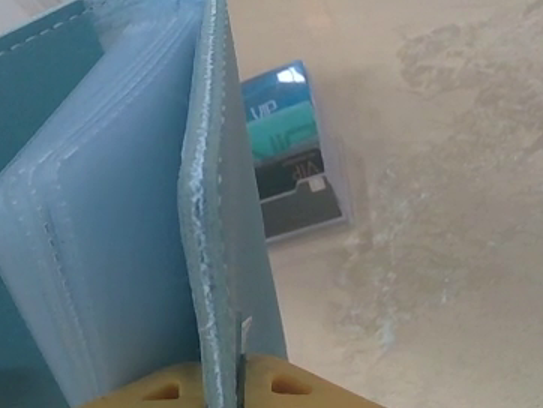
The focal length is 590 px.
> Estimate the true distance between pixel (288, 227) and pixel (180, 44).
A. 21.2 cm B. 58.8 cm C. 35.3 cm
C
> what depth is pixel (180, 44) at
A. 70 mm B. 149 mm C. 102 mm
C
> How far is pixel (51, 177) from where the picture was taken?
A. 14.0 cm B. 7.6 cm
B
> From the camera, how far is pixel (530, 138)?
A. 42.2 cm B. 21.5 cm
A
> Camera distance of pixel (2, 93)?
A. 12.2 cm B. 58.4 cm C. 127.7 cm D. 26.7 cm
A
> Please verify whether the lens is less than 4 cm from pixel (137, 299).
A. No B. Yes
A
